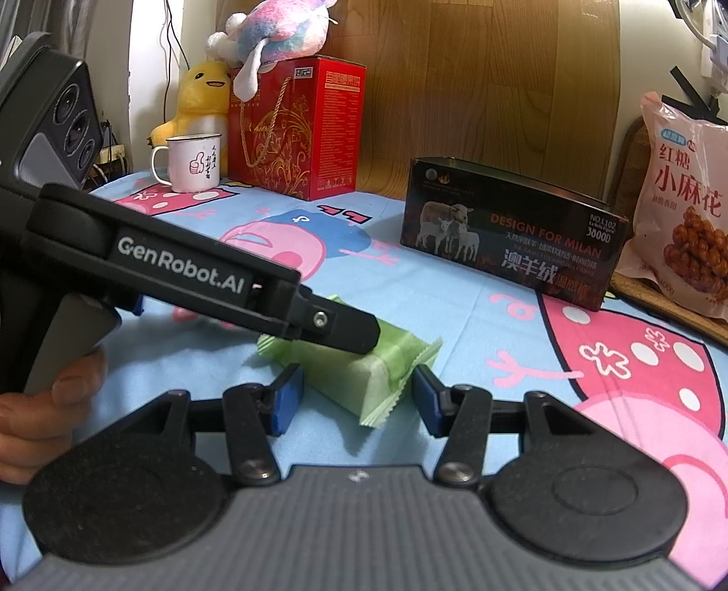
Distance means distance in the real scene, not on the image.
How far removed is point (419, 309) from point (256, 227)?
20.0 centimetres

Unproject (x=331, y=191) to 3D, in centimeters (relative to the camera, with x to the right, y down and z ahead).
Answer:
(-3.5, -14.3, 47.0)

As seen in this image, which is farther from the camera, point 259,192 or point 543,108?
point 259,192

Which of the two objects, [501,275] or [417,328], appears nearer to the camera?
[417,328]

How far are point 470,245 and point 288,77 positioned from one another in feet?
1.075

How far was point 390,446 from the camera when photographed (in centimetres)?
13.5

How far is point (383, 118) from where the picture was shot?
0.475 m

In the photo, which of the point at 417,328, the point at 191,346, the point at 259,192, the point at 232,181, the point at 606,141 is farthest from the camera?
the point at 232,181

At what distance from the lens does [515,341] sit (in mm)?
202

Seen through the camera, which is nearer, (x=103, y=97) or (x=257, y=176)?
(x=257, y=176)

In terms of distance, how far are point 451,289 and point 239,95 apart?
38.8 centimetres

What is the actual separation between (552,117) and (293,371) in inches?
17.00

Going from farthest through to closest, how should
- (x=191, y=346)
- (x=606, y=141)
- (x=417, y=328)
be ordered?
(x=606, y=141) > (x=417, y=328) > (x=191, y=346)

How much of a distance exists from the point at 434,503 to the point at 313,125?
0.428 meters

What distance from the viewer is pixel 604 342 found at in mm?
202

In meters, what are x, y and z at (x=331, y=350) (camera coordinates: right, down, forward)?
(-0.011, 0.026, 0.149)

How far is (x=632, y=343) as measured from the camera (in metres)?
0.202

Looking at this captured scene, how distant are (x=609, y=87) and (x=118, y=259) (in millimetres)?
490

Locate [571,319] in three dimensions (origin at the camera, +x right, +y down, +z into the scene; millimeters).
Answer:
(170, 22, 228)

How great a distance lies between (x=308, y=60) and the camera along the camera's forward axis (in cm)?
35.8

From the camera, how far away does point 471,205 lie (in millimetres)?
273

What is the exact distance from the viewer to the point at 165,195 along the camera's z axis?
441 millimetres

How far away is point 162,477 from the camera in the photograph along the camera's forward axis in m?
0.048
